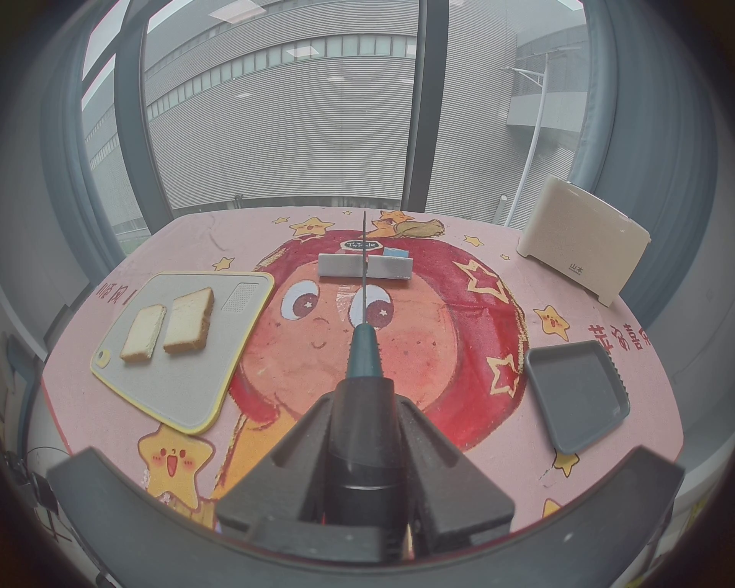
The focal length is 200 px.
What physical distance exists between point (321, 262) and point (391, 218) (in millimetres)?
215

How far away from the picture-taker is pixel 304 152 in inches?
27.47

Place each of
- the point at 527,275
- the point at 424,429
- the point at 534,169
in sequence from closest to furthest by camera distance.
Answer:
the point at 424,429 → the point at 527,275 → the point at 534,169

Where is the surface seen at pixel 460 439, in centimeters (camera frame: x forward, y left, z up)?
(11.8, -6.8, -10.5)

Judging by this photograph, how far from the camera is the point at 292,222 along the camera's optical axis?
0.36 metres

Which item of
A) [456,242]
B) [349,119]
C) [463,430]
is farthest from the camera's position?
[349,119]

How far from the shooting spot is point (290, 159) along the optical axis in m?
0.72

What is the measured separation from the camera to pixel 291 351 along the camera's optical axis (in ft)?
0.55

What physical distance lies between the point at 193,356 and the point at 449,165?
95.4cm

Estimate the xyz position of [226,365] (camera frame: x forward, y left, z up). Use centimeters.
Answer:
(14.7, 12.4, -6.2)

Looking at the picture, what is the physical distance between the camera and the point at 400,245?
0.31 meters

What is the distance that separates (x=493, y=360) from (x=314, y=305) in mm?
190

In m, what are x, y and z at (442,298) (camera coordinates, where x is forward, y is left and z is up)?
(0.226, -0.087, -0.004)

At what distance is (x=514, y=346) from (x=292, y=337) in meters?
0.23

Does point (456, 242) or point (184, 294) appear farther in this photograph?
point (456, 242)

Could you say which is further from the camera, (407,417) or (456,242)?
(456,242)

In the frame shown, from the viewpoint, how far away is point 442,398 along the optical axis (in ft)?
0.47

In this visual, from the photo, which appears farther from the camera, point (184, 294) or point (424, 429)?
point (184, 294)

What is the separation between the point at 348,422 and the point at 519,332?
0.715ft

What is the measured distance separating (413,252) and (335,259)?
12.5cm

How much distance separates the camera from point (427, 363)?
0.17m

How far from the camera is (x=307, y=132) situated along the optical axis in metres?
0.64

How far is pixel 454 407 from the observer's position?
5.38 inches
